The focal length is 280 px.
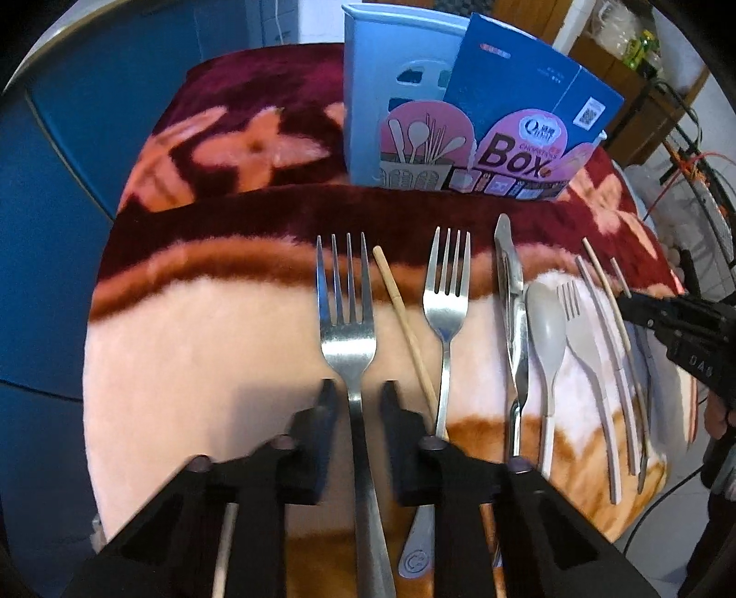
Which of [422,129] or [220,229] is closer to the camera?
[422,129]

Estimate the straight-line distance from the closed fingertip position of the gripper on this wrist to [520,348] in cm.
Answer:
8.6

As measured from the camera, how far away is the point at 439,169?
0.15 metres

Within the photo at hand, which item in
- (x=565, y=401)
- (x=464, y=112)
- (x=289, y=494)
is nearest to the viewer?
(x=289, y=494)

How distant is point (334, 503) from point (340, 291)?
100 mm

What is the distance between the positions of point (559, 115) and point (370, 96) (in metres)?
0.11

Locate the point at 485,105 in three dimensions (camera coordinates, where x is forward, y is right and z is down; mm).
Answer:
(103, 62, -104)

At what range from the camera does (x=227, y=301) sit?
0.13 m

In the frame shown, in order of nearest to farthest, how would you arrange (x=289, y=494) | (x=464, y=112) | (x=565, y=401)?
(x=289, y=494) → (x=464, y=112) → (x=565, y=401)

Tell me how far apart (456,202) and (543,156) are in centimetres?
6.9

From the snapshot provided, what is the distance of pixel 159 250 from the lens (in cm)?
13.6

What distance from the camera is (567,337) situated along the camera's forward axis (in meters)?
0.14

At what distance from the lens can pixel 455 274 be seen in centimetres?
14.0

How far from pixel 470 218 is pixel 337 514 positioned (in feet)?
0.58

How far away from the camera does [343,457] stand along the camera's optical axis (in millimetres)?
114

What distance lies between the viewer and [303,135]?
0.586ft

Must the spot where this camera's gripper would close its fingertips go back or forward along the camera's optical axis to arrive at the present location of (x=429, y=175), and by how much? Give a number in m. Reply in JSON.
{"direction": "forward", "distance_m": 0.023}

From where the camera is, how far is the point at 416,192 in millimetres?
165

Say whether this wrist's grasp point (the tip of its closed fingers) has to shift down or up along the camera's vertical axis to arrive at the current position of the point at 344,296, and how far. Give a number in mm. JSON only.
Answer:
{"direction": "up", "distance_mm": 43}

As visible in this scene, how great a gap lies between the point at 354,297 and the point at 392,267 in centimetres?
2.6

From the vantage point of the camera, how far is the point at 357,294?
0.14 meters

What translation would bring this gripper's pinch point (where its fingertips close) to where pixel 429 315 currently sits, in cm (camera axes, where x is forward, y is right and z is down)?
(0.7, 3.3, -3.5)

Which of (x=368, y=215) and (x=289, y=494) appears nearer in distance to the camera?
(x=289, y=494)

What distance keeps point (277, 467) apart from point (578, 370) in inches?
6.72

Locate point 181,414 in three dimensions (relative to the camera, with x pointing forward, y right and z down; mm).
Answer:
(111, -88, 48)

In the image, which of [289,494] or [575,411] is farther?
[575,411]

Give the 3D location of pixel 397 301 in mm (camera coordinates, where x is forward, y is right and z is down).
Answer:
(136, 17, -6)
